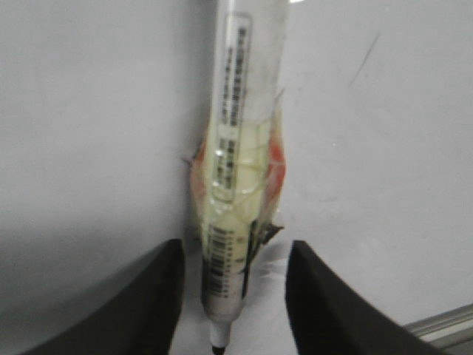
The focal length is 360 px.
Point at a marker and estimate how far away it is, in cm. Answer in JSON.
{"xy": [239, 166], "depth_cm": 9.0}
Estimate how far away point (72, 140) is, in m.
0.105
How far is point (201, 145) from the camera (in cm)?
10.6
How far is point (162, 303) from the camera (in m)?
0.084
